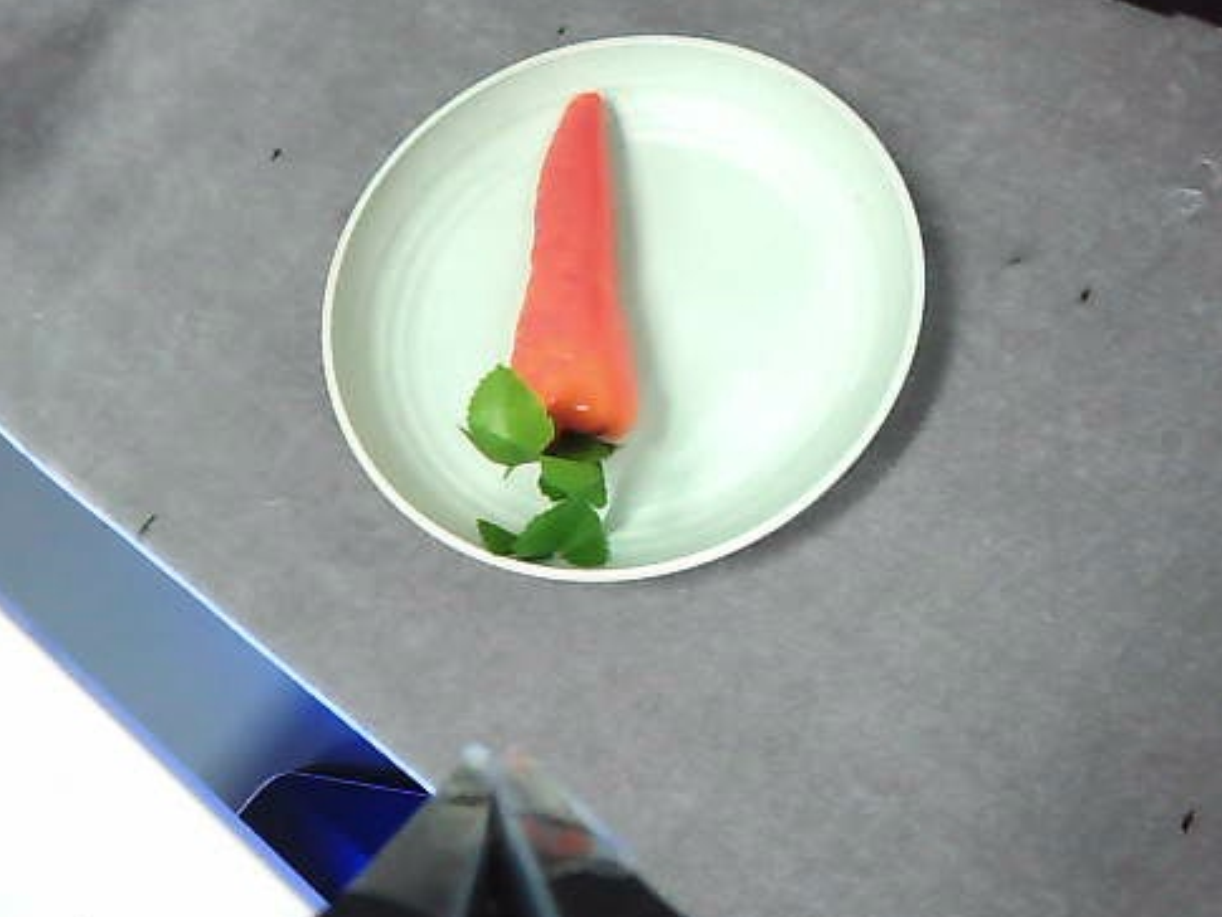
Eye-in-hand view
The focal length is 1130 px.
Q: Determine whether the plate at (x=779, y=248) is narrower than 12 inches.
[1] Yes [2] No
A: 1
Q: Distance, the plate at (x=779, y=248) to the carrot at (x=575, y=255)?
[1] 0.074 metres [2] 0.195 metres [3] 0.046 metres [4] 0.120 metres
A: 1
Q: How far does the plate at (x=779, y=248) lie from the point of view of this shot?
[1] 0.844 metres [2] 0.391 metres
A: 2
